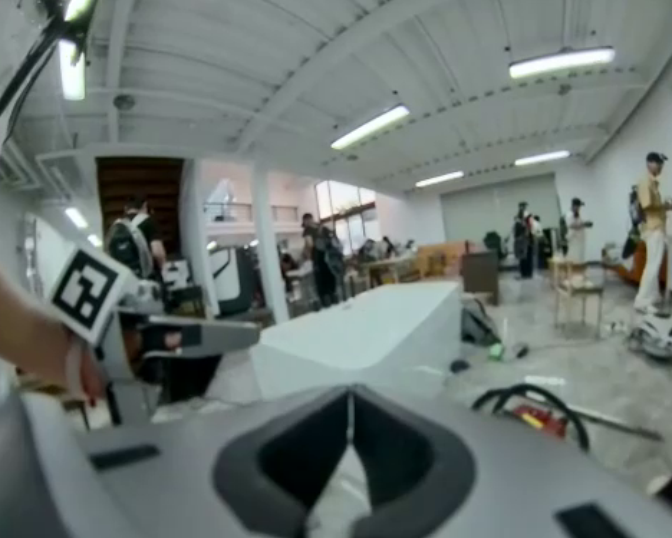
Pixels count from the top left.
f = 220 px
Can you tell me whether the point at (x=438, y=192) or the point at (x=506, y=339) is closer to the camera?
The point at (x=506, y=339).
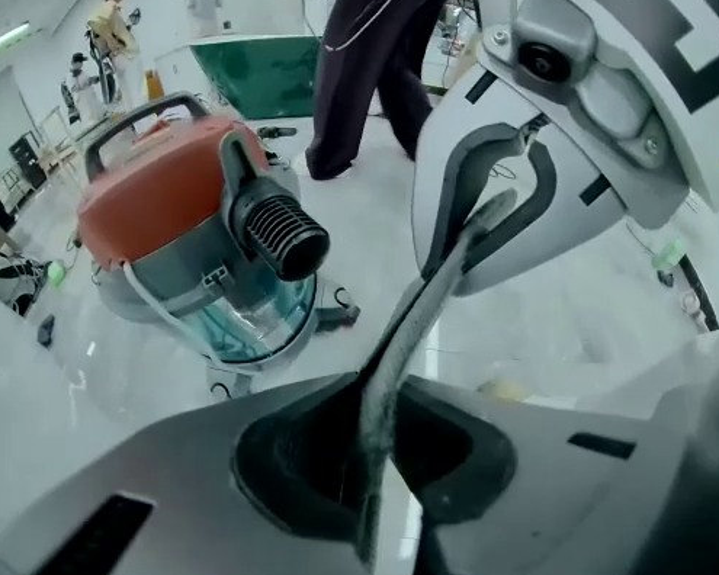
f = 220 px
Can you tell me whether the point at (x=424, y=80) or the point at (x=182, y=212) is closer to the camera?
The point at (x=182, y=212).
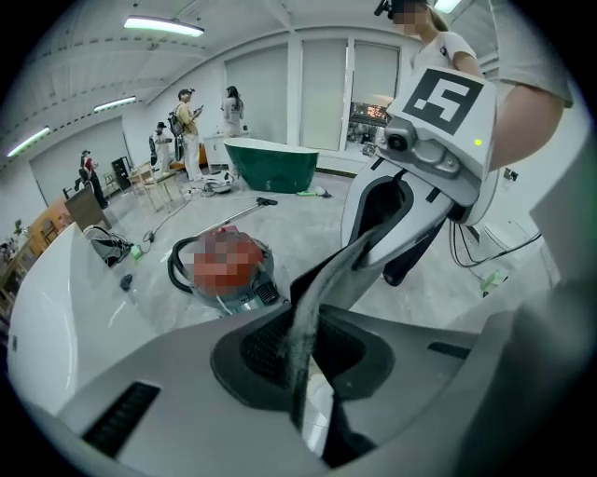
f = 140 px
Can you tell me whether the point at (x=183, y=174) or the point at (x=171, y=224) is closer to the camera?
The point at (x=171, y=224).
